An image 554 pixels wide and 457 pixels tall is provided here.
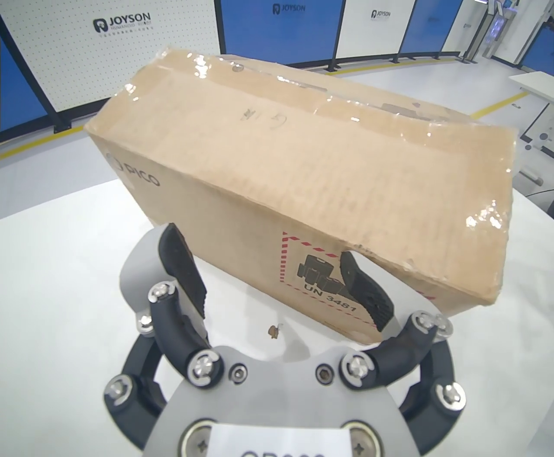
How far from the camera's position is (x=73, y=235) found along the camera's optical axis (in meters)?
0.288

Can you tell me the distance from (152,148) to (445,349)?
195mm

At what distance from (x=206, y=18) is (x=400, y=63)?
3.216 meters

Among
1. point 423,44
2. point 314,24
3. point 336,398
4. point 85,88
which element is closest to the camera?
point 336,398

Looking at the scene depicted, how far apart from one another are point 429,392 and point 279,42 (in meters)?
2.909

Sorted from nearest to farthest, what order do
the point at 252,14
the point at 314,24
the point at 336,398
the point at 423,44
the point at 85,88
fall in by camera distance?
the point at 336,398 → the point at 85,88 → the point at 252,14 → the point at 314,24 → the point at 423,44

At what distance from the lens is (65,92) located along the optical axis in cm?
142.4

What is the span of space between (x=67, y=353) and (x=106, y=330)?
43mm

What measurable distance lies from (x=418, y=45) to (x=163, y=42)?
13.351 ft

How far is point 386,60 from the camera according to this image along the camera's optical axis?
3.157 meters

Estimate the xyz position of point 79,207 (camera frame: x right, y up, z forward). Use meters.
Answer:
(-0.330, 0.035, 0.318)

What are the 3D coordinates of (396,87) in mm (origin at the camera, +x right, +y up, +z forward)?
(1421, 1781, 2492)

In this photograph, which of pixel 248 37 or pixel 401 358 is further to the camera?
pixel 248 37

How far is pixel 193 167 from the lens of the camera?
0.459 feet

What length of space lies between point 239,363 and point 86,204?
1.351 ft

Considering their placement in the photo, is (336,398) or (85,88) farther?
(85,88)

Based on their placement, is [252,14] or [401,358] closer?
[401,358]

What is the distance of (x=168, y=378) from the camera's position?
0.196 m

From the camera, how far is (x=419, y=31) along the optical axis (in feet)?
9.983

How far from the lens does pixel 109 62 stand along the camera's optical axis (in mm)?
1477

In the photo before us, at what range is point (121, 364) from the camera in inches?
7.89

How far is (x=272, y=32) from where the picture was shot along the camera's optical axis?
2.007 metres

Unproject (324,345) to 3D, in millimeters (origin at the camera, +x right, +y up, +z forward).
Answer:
(46, -127, 223)
